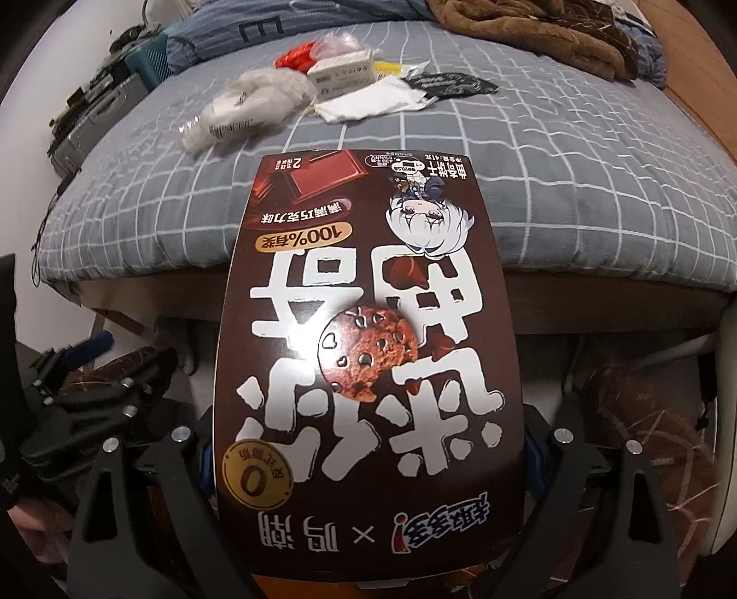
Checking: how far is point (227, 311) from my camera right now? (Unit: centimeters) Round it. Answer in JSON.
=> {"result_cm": 7}
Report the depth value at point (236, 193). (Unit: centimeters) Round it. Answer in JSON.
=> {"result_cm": 21}
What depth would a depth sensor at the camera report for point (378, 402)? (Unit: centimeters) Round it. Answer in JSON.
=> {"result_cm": 7}
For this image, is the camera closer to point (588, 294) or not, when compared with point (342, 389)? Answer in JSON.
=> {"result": false}
